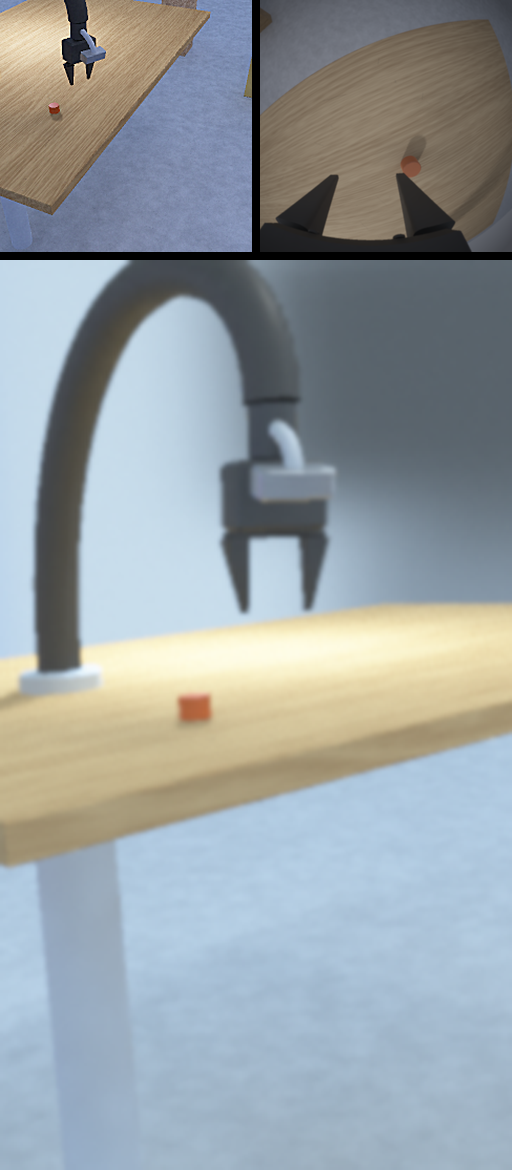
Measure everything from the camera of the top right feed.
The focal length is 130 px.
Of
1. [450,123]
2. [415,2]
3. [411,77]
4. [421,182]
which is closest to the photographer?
[411,77]

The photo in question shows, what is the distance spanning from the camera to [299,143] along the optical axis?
18.0cm

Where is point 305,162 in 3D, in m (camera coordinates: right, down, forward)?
(-0.137, 0.065, 0.189)

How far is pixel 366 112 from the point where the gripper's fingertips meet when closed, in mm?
100

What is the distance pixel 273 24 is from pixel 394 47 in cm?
148.5

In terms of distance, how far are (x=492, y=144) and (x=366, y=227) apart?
0.352m

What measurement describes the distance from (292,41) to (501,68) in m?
1.330

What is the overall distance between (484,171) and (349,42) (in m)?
1.088

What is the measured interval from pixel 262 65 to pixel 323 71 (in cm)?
131.3

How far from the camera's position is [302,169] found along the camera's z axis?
0.192 m

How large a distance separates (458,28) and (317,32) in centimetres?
108.9

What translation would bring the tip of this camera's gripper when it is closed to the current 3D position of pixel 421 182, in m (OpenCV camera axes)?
(0.084, 0.062, 0.121)

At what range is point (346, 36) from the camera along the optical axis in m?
0.824

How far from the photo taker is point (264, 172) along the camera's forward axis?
0.183 meters

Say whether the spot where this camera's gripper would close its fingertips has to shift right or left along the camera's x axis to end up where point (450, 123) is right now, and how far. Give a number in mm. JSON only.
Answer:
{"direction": "right", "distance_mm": 125}

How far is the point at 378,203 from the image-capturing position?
22.8 cm

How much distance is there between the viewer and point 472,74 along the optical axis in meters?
0.189

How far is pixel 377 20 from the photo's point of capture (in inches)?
32.22

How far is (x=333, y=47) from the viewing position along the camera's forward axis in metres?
0.834

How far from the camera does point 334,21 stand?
772mm

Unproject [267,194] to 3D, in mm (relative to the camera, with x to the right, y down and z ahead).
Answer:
(-293, 178, 197)

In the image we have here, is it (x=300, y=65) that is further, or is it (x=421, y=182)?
(x=300, y=65)

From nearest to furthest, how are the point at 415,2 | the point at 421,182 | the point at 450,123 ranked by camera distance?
1. the point at 450,123
2. the point at 421,182
3. the point at 415,2

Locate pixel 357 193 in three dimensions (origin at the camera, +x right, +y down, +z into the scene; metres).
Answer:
(-0.049, 0.125, 0.216)

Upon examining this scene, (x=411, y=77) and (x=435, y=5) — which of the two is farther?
(x=435, y=5)

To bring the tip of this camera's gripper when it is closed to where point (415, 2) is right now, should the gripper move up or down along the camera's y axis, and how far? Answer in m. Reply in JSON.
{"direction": "up", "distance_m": 1.154}
